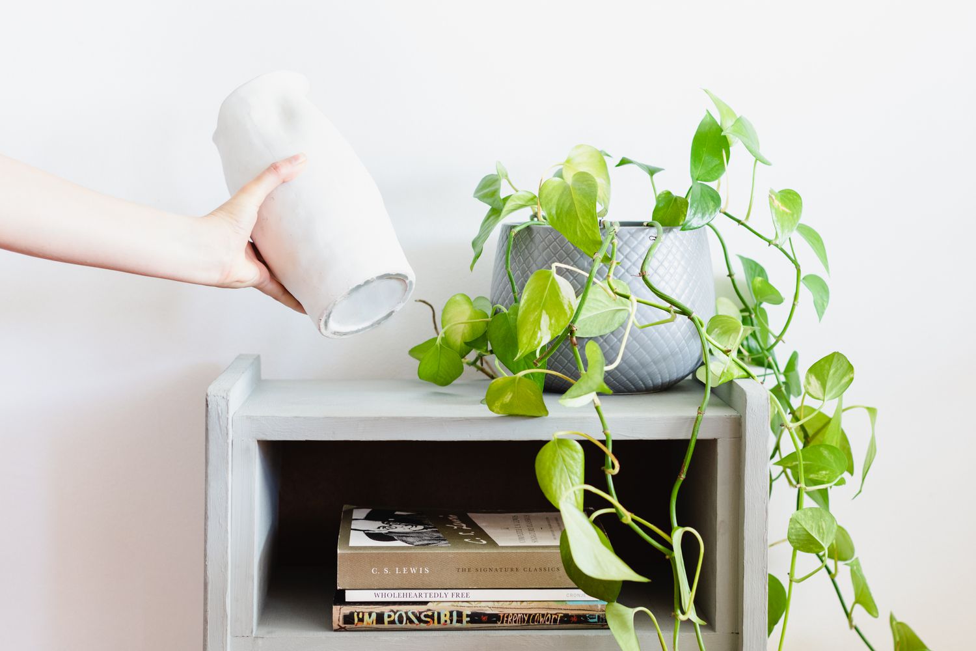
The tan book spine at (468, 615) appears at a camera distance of 91.8 cm.
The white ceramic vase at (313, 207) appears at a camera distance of 82.8 cm.
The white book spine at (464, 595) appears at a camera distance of 91.8 cm.
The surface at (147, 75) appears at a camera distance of 110.2 cm.
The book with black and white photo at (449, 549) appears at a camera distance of 92.4 cm.
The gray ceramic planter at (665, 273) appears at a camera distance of 94.8 cm.
